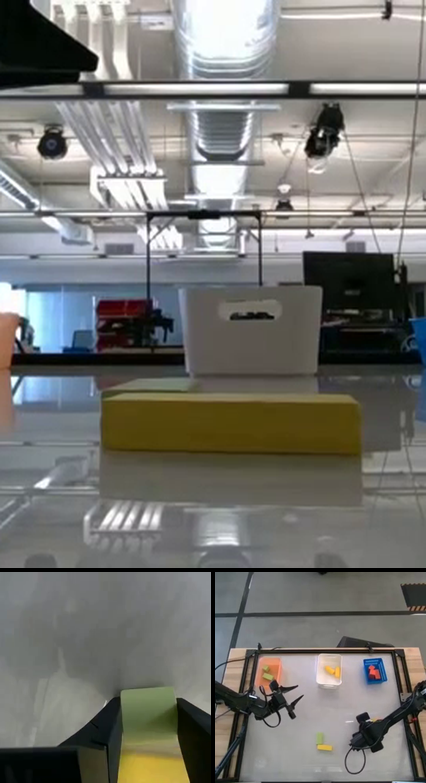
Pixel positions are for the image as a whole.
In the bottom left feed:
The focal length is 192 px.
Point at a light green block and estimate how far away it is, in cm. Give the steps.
Location: (148, 710)
Endpoints: (147, 688), (151, 743)
Apparent size = sqrt((151 - 147)**2 + (743 - 688)**2) = 55 px
Real size ~ 2.8 cm
Depth = focal length * real size / apparent size = 192 * 2.8 / 55 = 9.8 cm
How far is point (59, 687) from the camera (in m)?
0.095
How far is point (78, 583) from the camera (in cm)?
7.6
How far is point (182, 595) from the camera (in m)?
0.085
